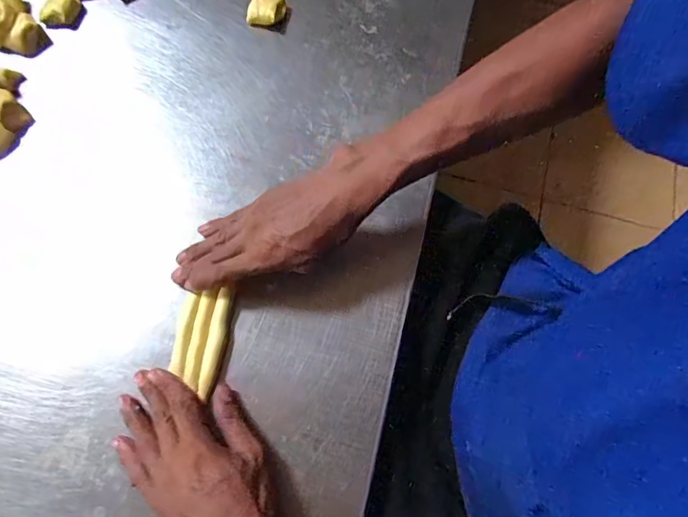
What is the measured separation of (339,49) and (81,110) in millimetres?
297

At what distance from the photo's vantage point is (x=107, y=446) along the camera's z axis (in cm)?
38.1

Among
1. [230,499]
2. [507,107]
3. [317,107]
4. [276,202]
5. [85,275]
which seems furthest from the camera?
[317,107]

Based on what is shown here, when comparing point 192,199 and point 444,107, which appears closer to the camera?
point 444,107

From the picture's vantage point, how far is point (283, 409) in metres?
0.40

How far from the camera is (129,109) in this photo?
0.50m

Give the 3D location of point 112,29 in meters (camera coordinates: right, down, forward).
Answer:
(-0.271, -0.267, 0.527)

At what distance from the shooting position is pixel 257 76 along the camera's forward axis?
1.682ft

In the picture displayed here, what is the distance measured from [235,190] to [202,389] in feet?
0.66

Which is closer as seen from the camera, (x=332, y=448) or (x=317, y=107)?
(x=332, y=448)

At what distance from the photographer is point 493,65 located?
0.36 m

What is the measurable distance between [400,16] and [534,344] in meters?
0.41

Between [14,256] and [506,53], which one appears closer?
[506,53]

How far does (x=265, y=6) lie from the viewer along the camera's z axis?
522mm

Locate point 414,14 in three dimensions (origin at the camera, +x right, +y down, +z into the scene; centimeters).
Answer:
(8.4, -29.4, 56.2)

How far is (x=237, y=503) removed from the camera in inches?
12.54

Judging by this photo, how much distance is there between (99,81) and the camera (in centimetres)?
50.6

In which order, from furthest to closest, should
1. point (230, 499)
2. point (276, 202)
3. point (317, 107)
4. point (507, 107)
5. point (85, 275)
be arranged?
point (317, 107)
point (85, 275)
point (276, 202)
point (507, 107)
point (230, 499)

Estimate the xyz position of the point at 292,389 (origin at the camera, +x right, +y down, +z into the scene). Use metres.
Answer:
(-0.047, 0.117, 0.407)

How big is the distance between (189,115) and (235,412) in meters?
0.32

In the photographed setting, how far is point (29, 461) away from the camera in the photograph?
37.4 cm

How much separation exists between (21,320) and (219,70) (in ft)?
1.08

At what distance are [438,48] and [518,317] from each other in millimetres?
324
